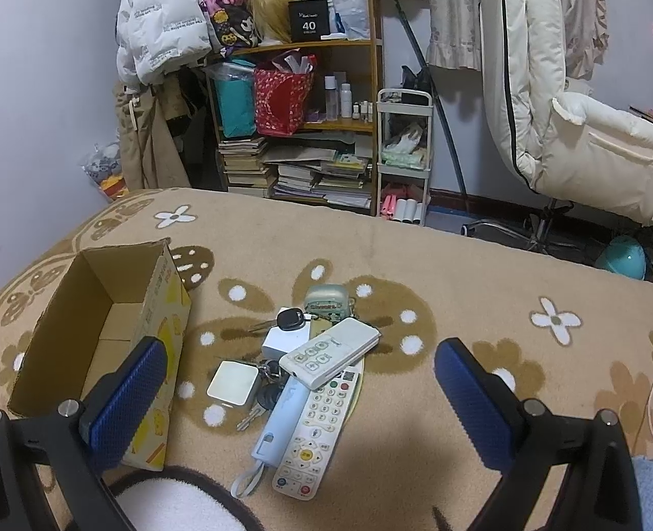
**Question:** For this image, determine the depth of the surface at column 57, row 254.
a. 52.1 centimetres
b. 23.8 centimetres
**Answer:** a

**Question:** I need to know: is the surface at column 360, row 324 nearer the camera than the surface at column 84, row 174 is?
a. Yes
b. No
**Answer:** a

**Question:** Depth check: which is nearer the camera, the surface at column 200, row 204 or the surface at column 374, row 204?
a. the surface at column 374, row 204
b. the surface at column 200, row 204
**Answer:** b

